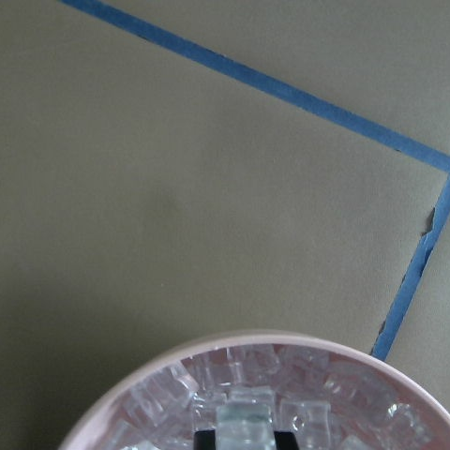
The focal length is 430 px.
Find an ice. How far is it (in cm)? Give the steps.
Pixel: (305, 417)
Edges: (278, 424), (328, 424)
Span in the image = 328 - 278 = 50 px
Actual span: about 2.5 cm
Distance = focal length * actual span / span in the image = 430 * 2.5 / 50 = 21.5 cm
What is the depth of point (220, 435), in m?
0.152
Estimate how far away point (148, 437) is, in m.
0.221
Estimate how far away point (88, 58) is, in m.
0.270
